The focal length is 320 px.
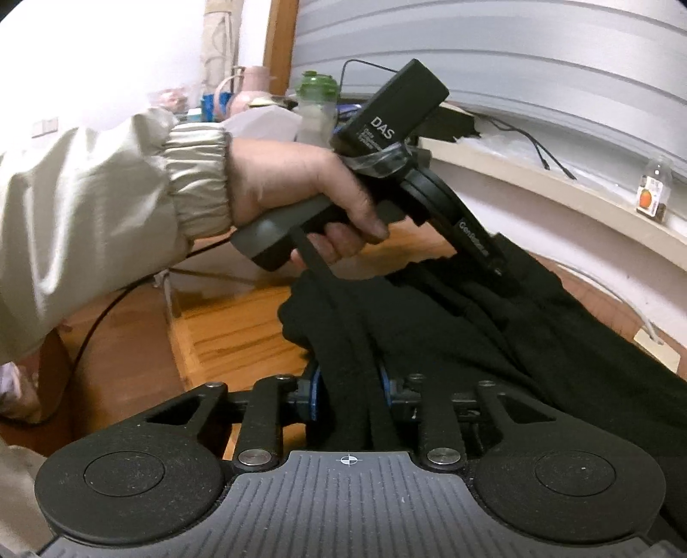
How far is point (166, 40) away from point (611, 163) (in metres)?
1.813

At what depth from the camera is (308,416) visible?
3.72 inches

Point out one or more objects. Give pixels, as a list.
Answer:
- cream elastic-cuffed sleeve (86,206)

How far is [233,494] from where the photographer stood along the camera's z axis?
0.046 meters

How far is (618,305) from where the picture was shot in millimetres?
286

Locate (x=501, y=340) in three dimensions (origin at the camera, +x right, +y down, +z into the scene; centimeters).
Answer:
(9.6, 3.1, 18.3)

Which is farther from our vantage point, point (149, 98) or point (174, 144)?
point (149, 98)

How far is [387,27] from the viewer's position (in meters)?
0.547

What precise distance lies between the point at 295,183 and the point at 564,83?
1.452 feet

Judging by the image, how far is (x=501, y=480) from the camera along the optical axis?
0.048 m

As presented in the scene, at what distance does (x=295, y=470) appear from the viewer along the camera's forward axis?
54 millimetres

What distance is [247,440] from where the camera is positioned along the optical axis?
0.064 m

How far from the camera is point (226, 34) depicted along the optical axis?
3.444 feet

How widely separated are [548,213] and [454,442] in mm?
407

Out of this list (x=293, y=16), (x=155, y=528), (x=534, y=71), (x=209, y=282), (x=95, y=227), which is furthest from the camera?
(x=293, y=16)

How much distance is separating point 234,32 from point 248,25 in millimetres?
101

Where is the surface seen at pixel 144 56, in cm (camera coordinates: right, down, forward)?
(-99.9, -116.9, 105.1)

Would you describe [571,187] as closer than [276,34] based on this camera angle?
Yes
